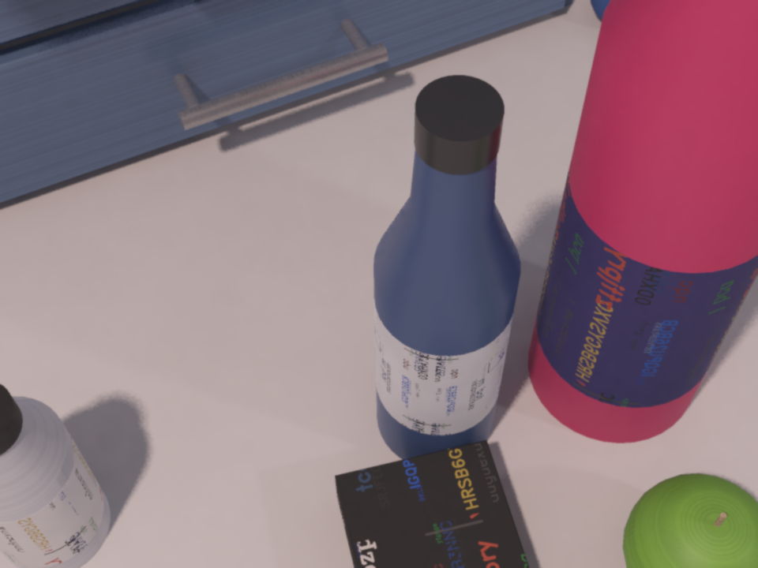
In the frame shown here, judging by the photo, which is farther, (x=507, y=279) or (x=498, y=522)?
(x=498, y=522)

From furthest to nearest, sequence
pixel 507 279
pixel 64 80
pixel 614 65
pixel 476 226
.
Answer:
1. pixel 64 80
2. pixel 507 279
3. pixel 476 226
4. pixel 614 65

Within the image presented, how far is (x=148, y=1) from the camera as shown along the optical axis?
70.1 cm

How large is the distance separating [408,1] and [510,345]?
216mm

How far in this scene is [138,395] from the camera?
555 mm

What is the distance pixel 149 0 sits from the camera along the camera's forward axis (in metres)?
0.702

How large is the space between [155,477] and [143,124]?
20.8cm

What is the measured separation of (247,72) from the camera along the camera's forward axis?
617mm

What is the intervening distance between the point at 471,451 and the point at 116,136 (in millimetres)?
276

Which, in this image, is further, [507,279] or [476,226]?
[507,279]

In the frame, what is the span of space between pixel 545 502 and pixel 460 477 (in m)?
0.052

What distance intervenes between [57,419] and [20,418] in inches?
1.10

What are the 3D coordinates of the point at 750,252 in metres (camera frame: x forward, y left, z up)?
(0.406, -0.142, 0.012)

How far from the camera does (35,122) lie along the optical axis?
0.576 m

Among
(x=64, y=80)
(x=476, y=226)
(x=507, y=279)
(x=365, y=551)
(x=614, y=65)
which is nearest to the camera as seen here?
(x=614, y=65)

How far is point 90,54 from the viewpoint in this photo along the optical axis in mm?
556

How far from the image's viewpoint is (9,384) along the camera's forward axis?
560 millimetres

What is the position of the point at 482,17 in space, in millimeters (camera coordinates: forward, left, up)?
(668, -65, 168)

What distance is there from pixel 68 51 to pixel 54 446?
0.714 ft

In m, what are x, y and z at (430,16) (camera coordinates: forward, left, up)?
(0.647, -0.032, 0.163)

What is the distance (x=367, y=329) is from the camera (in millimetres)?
576

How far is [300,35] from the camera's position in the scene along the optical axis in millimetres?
612
